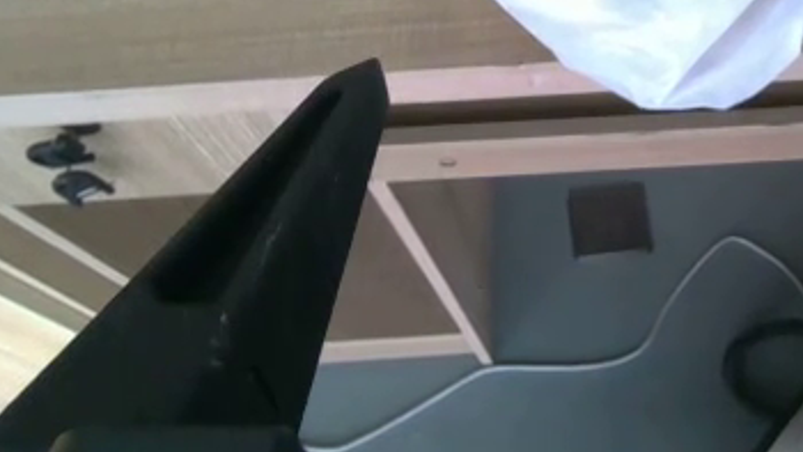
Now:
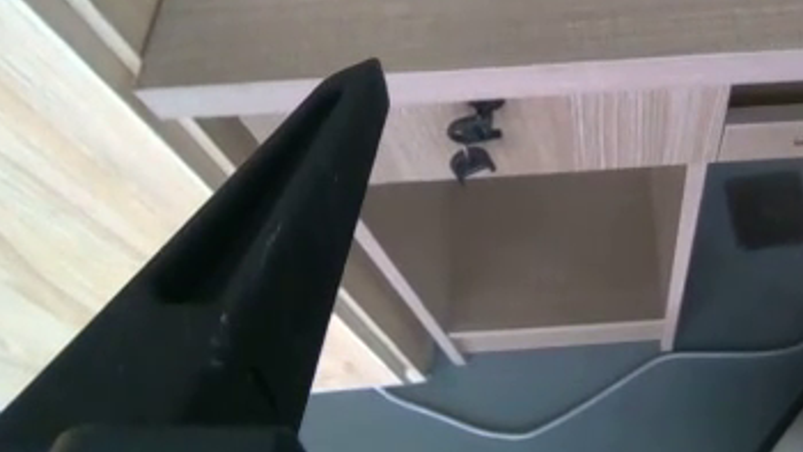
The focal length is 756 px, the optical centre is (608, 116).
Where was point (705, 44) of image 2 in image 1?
[250, 70]
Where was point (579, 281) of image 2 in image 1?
[390, 293]
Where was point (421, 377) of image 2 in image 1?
hidden
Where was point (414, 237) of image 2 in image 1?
hidden
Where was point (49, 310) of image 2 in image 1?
out of view
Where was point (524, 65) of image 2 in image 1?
[64, 91]
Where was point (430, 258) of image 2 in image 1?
hidden
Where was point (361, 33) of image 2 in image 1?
out of view
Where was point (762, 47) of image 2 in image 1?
[308, 72]
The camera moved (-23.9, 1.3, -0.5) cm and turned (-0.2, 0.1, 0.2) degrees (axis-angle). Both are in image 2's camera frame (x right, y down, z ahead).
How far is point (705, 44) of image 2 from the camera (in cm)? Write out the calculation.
Same point in image 1: (250, 70)
Lens distortion: small
Corrected for the turn = (250, 70) rotated by (0.2, -0.1, -0.2) degrees = (248, 69)
Disparity in x = 248 - 705 = -457 px
Pixels from centre = 248 - 608 = -360 px
Depth = (focal length × move right - pixels from centre × move ahead) / disparity = (756 × (-23.9) - (-360) × (-0.5)) / (-457) = (-18068.4 - 180) / (-457) = -18248.4 / (-457) = 39.9 cm
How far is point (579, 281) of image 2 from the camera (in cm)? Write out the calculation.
Same point in image 1: (390, 293)
Lens distortion: small
Corrected for the turn = (390, 293) rotated by (0.2, -0.1, -0.2) degrees = (389, 291)
Disparity in x = 389 - 579 = -190 px
Pixels from centre = 389 - 608 = -219 px
Depth = (focal length × move right - pixels from centre × move ahead) / disparity = (756 × (-23.9) - (-219) × (-0.5)) / (-190) = (-18068.4 - 109.5) / (-190) = -18177.9 / (-190) = 95.7 cm
